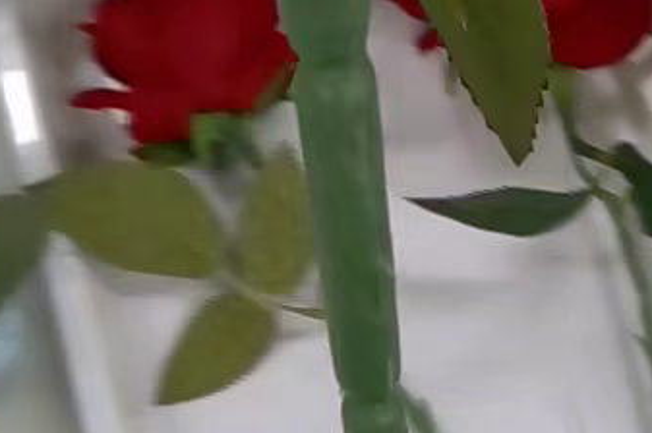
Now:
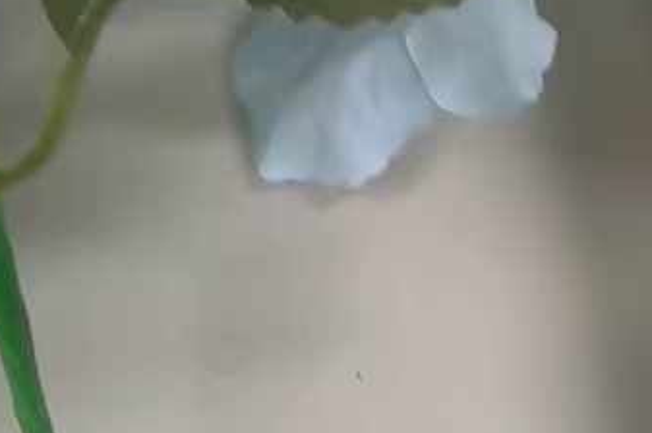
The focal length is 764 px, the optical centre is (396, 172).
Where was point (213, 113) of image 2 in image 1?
out of view
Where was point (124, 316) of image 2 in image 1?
out of view
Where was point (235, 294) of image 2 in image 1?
out of view
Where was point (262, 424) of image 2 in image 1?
out of view
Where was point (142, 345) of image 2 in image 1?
out of view
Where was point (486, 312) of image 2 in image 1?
out of view
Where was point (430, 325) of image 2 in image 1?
out of view
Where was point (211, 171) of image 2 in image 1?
out of view
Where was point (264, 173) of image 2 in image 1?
out of view
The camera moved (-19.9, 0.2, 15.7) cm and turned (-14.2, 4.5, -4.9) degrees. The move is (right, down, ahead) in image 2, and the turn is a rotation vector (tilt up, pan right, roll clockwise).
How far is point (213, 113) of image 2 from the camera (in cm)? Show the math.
In image 1: out of view, so can't triangulate
Depth ≈ 13.7 cm
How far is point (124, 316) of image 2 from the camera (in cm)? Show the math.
In image 1: out of view, so can't triangulate
Depth ≈ 13.7 cm
